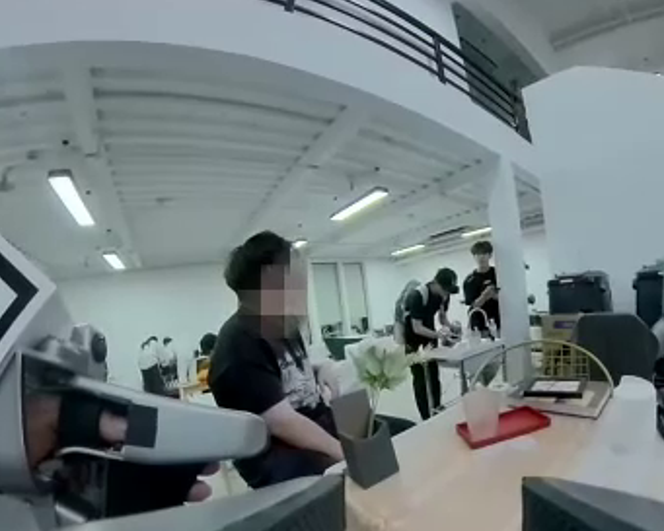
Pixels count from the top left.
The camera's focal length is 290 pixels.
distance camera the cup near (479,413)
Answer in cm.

about 46.9cm

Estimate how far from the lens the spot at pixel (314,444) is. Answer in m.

about 0.759m

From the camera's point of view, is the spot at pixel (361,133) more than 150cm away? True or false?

true

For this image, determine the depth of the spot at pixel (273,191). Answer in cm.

about 370.5cm

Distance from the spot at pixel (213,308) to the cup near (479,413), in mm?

about 5400mm

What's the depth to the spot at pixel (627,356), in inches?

about 31.6in

